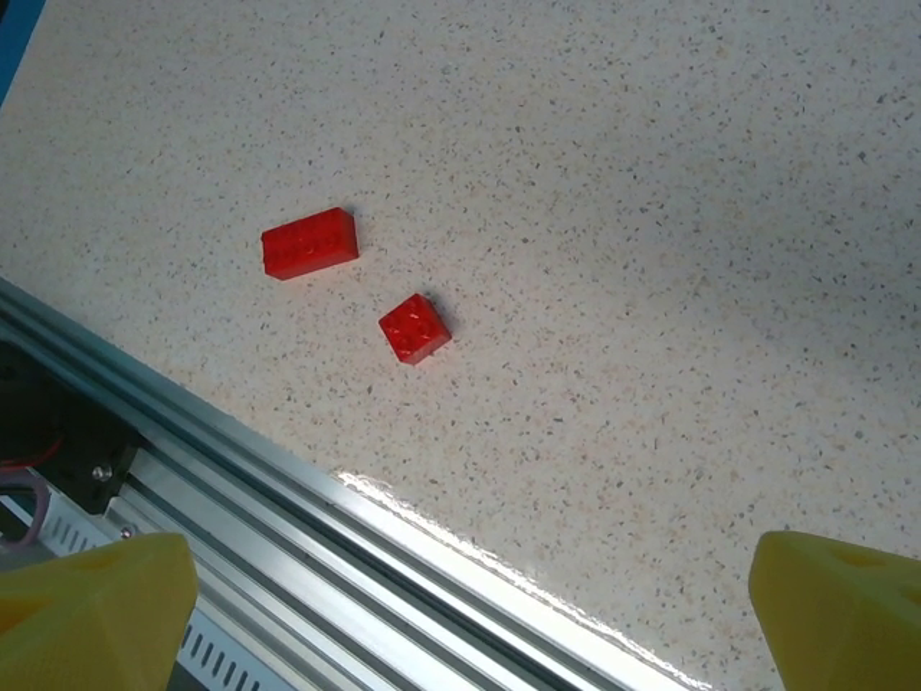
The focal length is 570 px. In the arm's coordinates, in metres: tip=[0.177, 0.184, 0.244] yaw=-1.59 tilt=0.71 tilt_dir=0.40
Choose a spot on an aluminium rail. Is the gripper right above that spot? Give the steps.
Aluminium rail: pixel (287, 533)
Spot straight below the gripper: (609, 483)
Gap right in the picture ~ -0.212 m
Gap up in the picture ~ -0.035 m
Picture right, in the arm's axes = (cos(yaw), sin(yaw)) = (cos(-1.59), sin(-1.59)) = (-0.019, -1.000)
Picture up, in the arm's axes = (-sin(yaw), cos(yaw)) = (1.000, -0.019)
Move = gap right * picture right + gap up * picture up = -0.212 * (-0.019, -1.000) + (-0.035) * (1.000, -0.019) = (-0.031, 0.213) m
Target = tip + move = (0.177, 0.184) + (-0.031, 0.213) = (0.146, 0.397) m
Distance to move = sqrt((-0.031)**2 + 0.213**2) = 0.215 m
Lined up (within 0.02 m)? 0.215 >= 0.02, so no
